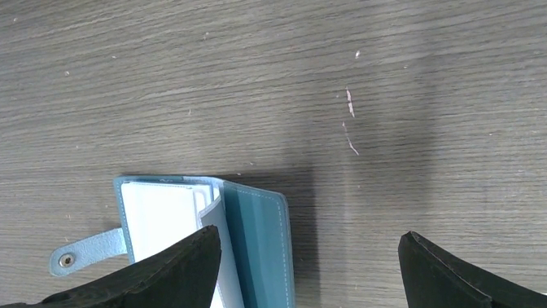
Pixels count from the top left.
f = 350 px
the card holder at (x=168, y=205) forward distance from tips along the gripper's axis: 7 cm
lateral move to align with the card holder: left by 10 cm
